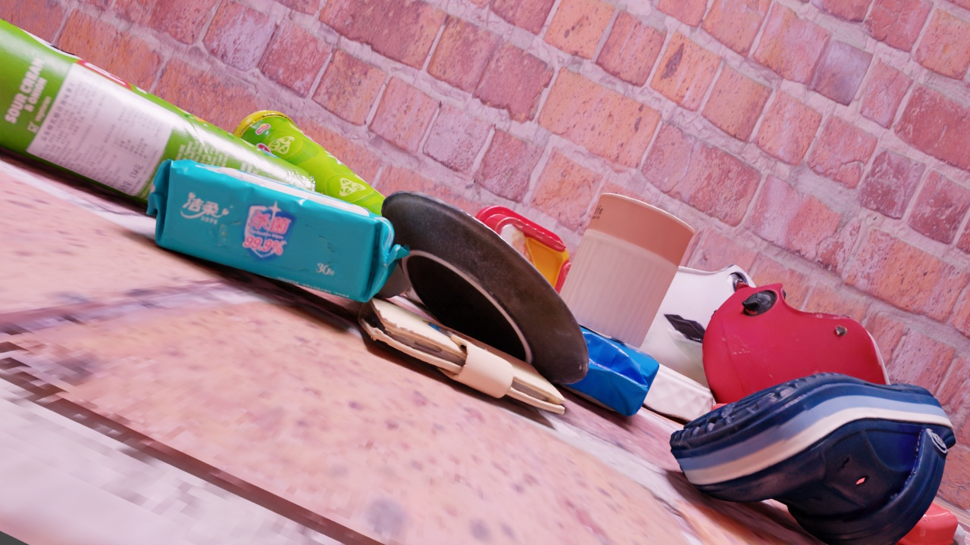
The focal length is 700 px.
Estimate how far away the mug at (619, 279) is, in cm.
58.7
